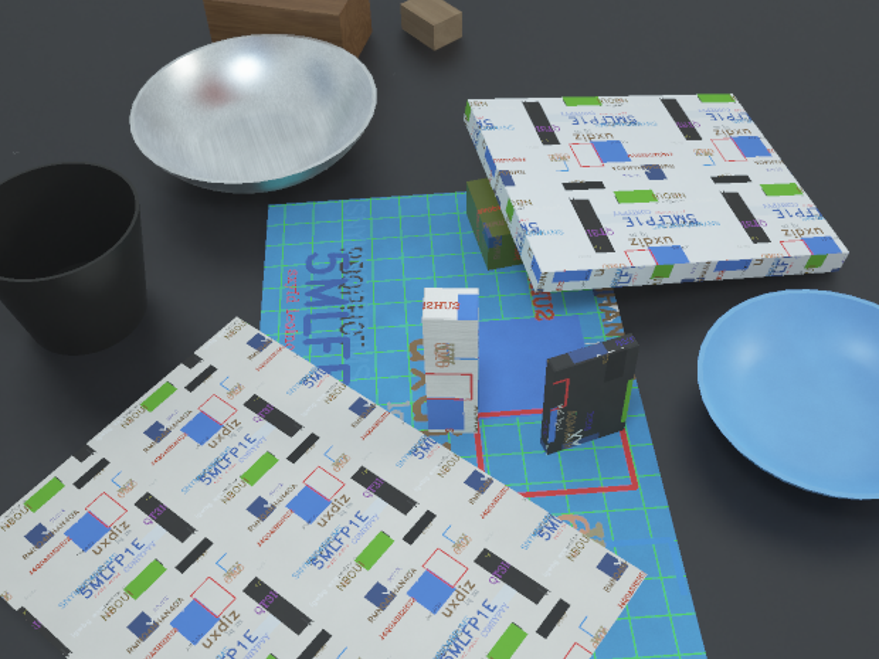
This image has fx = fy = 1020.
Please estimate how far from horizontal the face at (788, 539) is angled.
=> 0°
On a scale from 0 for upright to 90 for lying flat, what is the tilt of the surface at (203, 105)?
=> 52°
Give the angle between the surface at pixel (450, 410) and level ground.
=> 90°
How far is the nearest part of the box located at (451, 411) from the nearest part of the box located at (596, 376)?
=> 4 cm
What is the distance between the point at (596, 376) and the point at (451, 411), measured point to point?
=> 9 cm
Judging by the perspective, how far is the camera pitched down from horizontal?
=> 49°
